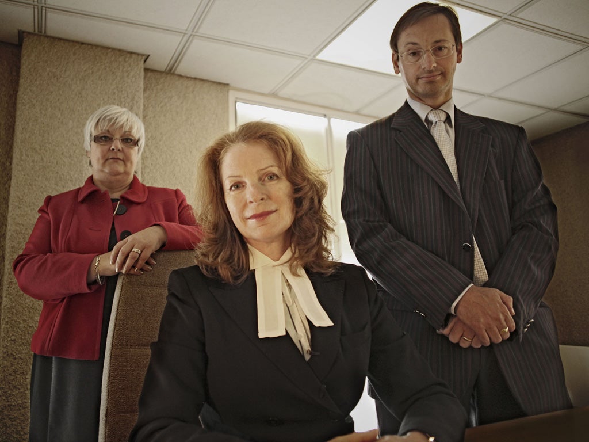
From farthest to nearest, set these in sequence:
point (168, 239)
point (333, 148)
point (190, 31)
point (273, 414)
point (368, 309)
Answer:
point (333, 148)
point (190, 31)
point (168, 239)
point (368, 309)
point (273, 414)

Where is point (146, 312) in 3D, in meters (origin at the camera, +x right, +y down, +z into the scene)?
(-0.34, 0.21, 1.12)

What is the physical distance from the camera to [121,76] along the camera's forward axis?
3.29 m

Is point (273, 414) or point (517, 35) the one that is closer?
point (273, 414)

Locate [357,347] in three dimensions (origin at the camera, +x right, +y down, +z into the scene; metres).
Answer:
(0.14, 0.28, 1.06)

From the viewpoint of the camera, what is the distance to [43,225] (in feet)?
5.47

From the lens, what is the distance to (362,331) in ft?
3.57

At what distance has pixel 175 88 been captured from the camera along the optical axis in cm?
366

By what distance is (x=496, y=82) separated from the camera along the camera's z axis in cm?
401

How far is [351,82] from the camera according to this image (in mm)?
3900

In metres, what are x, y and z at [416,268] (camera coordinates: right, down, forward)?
(0.32, 0.12, 1.25)

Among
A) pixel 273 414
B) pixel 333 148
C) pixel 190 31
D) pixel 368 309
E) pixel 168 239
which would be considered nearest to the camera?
pixel 273 414

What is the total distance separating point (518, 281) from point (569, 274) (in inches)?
194

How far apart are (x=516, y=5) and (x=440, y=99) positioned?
6.72 ft

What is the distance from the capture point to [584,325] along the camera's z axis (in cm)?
528

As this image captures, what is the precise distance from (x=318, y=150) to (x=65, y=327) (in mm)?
3232

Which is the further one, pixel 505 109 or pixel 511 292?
pixel 505 109

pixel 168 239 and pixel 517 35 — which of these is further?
pixel 517 35

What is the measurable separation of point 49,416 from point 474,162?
4.81ft

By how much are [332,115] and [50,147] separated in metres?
2.41

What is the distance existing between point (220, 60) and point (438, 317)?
2.79 m

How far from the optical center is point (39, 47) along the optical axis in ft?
10.0

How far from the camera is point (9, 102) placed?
3.09 m
